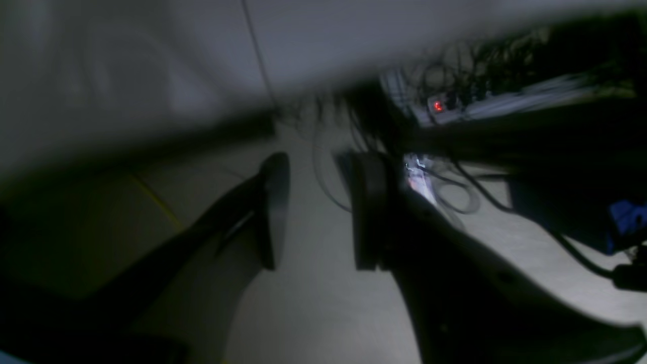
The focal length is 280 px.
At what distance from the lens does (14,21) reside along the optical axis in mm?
99
